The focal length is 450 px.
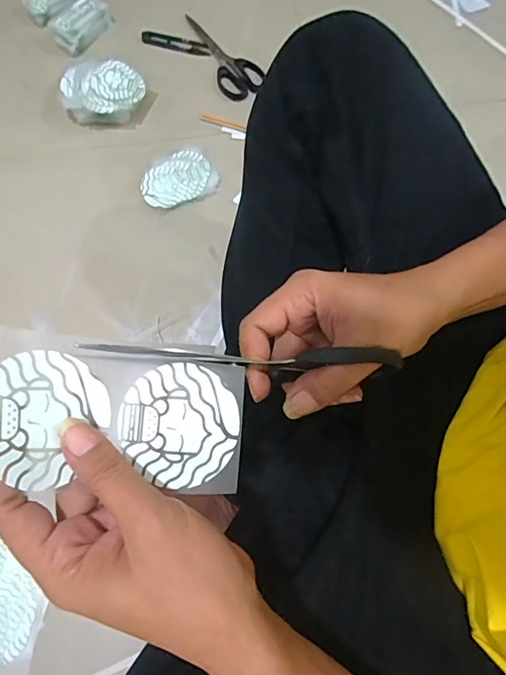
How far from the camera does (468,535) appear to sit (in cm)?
32.4

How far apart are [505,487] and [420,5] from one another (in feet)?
2.773

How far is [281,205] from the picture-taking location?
427mm

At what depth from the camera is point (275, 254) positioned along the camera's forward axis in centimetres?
45.7

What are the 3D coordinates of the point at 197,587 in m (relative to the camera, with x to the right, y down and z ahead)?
(-0.026, 0.113, 0.192)

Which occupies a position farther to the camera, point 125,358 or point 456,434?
point 456,434

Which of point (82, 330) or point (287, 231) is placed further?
point (82, 330)

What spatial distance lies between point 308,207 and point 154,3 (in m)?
0.764

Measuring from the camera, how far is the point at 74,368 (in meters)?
0.226

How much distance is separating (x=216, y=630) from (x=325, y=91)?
0.399 metres

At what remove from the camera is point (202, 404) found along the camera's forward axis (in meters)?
0.248

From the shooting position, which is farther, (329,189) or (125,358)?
(329,189)

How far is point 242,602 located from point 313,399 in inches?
4.66

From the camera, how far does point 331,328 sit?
0.992 feet

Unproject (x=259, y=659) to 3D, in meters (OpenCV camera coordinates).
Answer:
(0.003, 0.151, 0.200)

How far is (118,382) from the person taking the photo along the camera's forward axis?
23.5cm

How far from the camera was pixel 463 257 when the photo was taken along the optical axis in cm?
32.9

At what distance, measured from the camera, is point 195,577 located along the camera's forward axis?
0.194 meters

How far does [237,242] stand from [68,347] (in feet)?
0.862

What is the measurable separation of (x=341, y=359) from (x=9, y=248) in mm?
537

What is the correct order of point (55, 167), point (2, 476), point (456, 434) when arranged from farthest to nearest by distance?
point (55, 167) → point (456, 434) → point (2, 476)

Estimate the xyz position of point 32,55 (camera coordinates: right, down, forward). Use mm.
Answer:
(-364, -457, 738)

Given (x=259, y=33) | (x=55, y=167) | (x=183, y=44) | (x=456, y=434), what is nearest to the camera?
(x=456, y=434)
